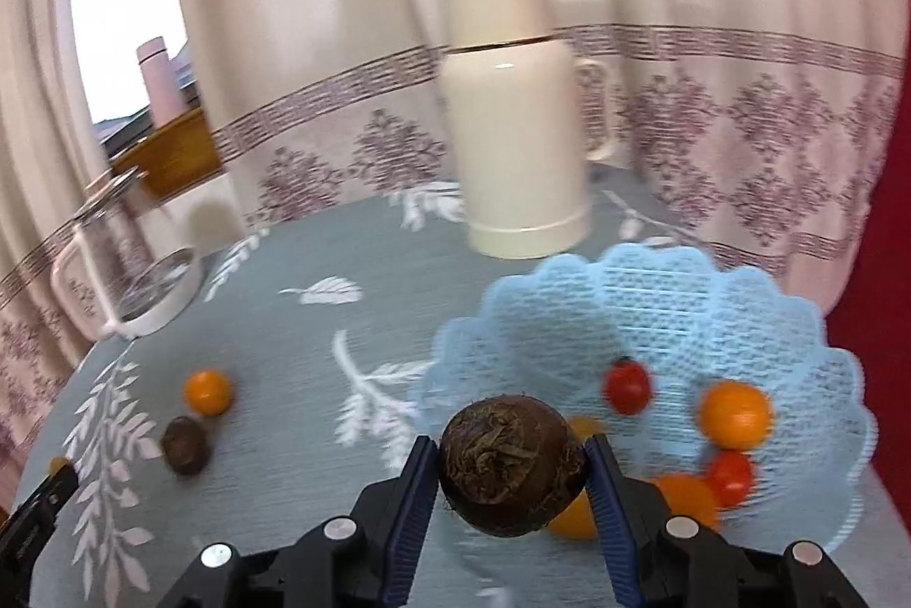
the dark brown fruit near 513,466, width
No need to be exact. 4 cm
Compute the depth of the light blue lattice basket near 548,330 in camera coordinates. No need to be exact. 26 cm
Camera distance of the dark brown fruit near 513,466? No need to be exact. 10 cm
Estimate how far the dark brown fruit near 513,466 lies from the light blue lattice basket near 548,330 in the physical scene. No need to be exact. 16 cm
